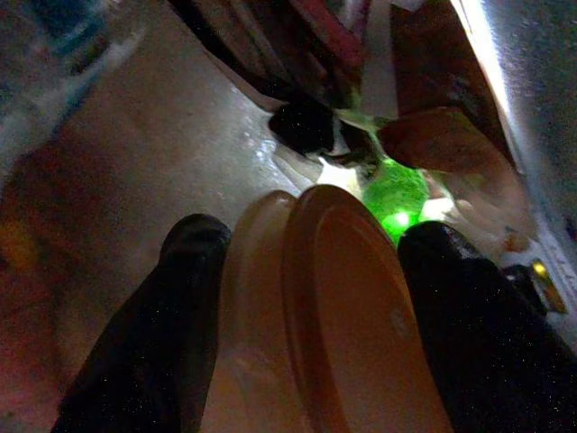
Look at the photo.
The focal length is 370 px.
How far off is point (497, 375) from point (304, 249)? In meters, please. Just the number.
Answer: 0.050
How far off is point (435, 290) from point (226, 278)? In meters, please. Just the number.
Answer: 0.048
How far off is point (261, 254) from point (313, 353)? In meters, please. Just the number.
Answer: 0.029
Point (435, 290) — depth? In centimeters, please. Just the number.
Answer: 7.8
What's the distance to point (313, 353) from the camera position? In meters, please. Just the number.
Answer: 0.079
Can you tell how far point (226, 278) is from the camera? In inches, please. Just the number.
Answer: 3.5
